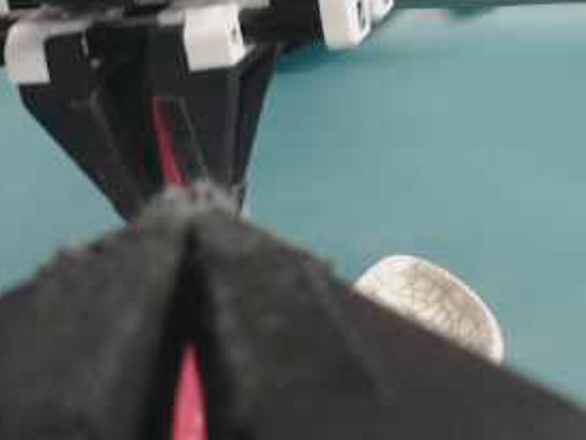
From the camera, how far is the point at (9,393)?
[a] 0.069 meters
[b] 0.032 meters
a
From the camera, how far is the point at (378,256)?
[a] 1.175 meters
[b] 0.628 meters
b
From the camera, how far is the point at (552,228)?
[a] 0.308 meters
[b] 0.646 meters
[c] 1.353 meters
b
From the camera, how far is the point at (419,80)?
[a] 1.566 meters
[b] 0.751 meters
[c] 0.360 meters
b
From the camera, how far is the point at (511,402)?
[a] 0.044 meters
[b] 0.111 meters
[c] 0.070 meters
c
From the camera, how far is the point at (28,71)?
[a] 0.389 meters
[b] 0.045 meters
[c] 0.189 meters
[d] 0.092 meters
a
